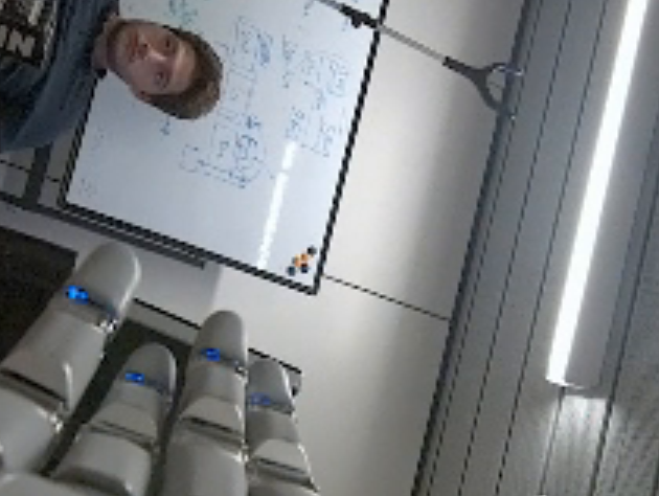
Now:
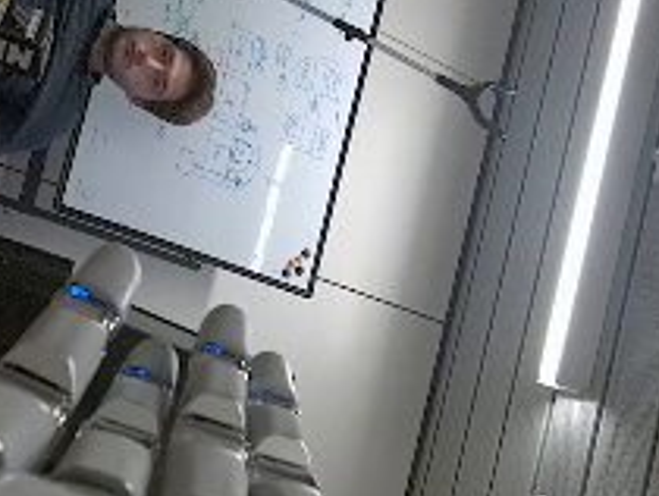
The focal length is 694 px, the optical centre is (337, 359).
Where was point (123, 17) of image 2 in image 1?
[127, 11]
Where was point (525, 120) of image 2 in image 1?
[531, 120]
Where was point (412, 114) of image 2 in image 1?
[417, 113]
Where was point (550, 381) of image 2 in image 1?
[558, 378]
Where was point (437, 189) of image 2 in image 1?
[443, 186]
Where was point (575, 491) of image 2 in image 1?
[585, 488]
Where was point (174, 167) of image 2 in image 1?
[178, 165]
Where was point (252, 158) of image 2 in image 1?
[258, 155]
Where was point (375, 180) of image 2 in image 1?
[380, 177]
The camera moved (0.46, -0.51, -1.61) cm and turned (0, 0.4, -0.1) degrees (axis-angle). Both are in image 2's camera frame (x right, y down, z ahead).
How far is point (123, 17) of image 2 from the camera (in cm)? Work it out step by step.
In image 1: (127, 11)
Lens distortion: small, but non-square pixels can throw off triangulation
Estimated depth ≈ 195.8 cm
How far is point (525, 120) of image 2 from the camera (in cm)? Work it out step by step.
In image 1: (531, 120)
Lens distortion: small, but non-square pixels can throw off triangulation
Estimated depth ≈ 253.4 cm
